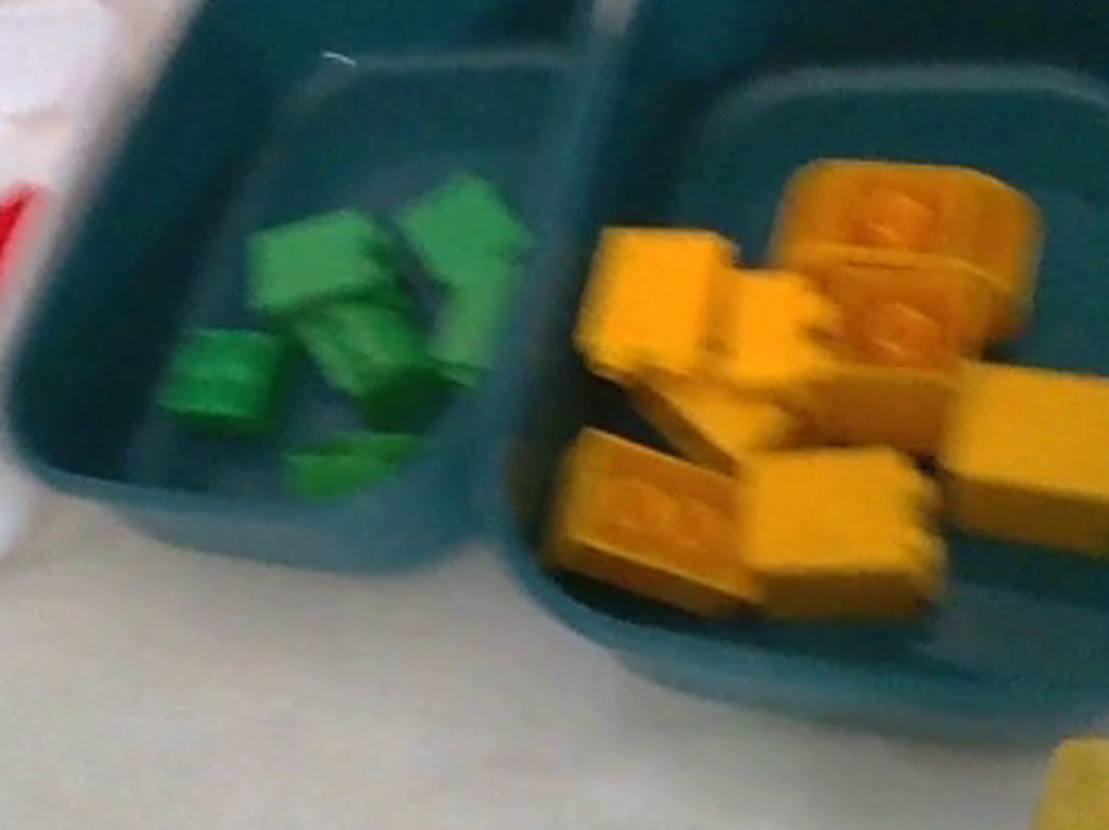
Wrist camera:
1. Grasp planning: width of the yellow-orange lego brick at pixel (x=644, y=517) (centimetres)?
Just about 4.8cm.
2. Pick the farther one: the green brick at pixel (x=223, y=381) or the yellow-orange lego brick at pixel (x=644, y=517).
The green brick sits farther back.
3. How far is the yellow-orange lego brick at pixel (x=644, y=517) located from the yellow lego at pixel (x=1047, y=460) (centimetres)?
Close to 9.5cm.
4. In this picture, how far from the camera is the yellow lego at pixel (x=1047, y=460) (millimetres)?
That's 291mm.
